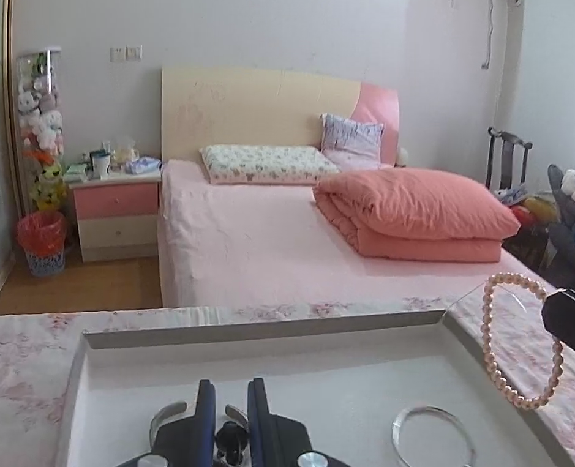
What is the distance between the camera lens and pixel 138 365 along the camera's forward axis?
0.815ft

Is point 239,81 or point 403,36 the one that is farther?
point 403,36

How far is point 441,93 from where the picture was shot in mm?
2523

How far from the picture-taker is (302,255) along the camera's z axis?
118.6 cm

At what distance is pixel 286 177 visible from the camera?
5.949 feet

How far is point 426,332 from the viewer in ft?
1.094

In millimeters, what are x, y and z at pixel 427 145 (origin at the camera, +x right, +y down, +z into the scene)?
(1056, -685, 2649)

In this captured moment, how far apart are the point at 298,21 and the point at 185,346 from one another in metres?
2.240

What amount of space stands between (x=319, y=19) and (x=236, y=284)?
1.858 metres

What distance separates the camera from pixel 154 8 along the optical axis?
1737 mm

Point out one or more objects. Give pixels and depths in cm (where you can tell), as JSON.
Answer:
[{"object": "silver bangle", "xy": [435, 440]}, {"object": "white tray", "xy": [345, 390], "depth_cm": 26.8}, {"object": "pink pearl bracelet", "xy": [520, 346]}, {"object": "open silver cuff", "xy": [169, 413]}]

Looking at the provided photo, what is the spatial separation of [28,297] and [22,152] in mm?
827

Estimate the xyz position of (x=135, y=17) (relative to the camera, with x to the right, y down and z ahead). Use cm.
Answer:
(-76.8, -124.3, 172.0)

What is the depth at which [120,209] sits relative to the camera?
176.1 centimetres

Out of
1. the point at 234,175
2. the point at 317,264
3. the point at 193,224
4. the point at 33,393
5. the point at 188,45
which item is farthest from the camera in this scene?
the point at 188,45

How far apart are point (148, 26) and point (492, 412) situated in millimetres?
2198

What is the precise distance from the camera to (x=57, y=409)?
0.673 ft

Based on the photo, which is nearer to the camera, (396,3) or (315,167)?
(315,167)
